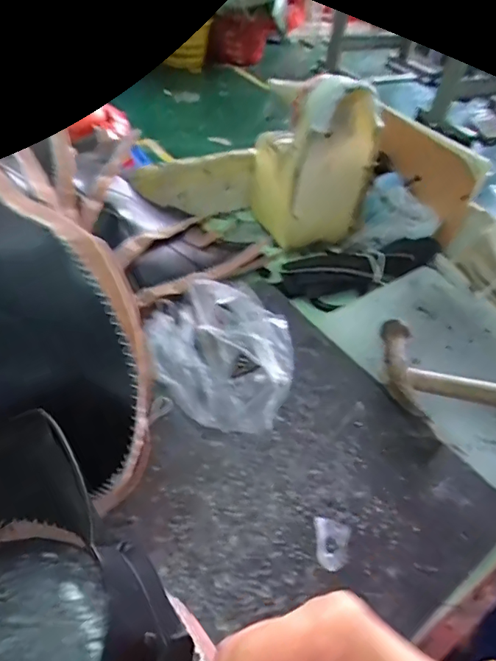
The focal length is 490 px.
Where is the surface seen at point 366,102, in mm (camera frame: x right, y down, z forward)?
(127, -243, 523)

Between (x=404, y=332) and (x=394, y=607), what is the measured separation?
0.249 meters

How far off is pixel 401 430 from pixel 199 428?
0.177 metres

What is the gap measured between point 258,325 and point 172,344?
7.6cm

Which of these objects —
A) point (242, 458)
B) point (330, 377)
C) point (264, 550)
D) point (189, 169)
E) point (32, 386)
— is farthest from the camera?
point (189, 169)

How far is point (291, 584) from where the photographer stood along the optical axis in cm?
33.3

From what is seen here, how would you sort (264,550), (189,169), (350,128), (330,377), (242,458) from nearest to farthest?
1. (264,550)
2. (242,458)
3. (330,377)
4. (350,128)
5. (189,169)

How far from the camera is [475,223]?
1.967 ft

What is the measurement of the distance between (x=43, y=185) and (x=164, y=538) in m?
0.294

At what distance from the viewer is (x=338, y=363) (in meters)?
0.486

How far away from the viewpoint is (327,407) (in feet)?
1.431

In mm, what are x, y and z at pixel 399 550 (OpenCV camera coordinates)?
(111, 161, 359)

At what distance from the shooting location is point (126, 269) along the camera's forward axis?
0.479 m

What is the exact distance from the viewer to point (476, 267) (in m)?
0.573

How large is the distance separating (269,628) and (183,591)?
140 mm

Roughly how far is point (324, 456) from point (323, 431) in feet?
0.076

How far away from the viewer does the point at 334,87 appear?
1.699 ft

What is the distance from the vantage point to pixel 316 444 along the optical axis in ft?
1.362

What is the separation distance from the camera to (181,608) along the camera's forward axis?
0.986 feet

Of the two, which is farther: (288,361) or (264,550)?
(288,361)

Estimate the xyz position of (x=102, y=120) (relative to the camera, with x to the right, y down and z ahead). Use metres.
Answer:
(-0.479, -0.692, 1.617)

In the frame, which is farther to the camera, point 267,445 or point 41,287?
point 267,445

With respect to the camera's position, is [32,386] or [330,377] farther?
[330,377]
